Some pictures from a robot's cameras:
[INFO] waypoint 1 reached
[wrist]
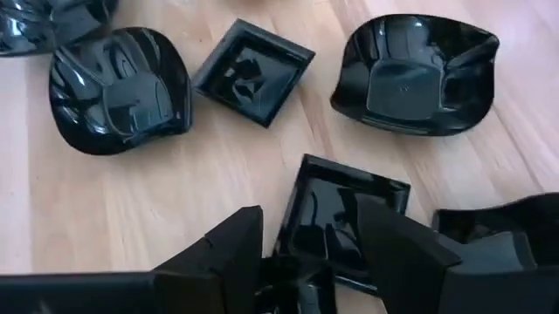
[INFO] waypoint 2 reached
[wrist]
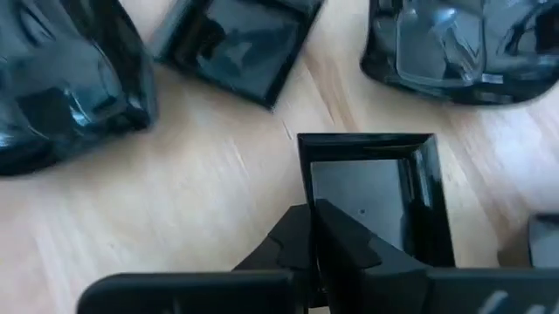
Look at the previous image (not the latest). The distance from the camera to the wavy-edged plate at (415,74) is 16cm.
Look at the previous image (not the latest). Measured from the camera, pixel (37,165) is 19cm away.
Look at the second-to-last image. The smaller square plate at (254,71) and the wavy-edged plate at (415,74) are 10cm apart.
